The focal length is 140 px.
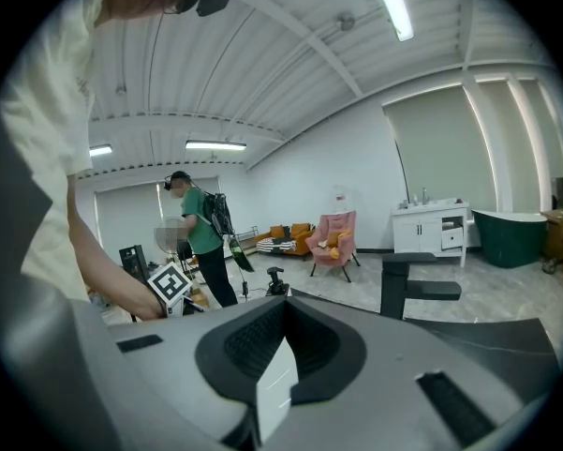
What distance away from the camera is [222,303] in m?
1.213

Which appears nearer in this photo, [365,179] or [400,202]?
[400,202]

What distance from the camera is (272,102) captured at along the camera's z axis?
1.991 metres

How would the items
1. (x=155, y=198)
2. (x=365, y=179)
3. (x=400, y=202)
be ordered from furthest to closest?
(x=155, y=198)
(x=365, y=179)
(x=400, y=202)

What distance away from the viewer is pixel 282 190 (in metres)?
3.747

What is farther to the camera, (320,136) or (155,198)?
(155,198)

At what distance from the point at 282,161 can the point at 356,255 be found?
288.3 cm

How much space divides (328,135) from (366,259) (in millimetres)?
2531

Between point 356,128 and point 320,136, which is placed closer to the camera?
point 356,128

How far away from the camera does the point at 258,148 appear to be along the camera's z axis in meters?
3.767

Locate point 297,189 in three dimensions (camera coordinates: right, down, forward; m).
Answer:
(0.393, -0.883, 3.393)

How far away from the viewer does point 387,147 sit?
182.6 centimetres

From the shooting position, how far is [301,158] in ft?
10.210

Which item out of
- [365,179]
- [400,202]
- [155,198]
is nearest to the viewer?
[400,202]

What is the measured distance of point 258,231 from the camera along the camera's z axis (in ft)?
16.272

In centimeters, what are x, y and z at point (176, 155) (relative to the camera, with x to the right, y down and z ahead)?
(-262.0, -174.3, 281.2)

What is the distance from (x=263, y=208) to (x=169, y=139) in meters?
3.143

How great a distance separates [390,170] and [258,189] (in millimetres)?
3665

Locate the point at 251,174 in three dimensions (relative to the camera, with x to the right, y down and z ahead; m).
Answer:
(-1.034, -1.740, 4.616)

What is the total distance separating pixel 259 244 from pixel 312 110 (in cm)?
352.9

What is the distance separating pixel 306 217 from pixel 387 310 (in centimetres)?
319.5

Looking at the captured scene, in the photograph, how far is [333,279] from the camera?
1904 mm

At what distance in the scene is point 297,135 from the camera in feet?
9.914
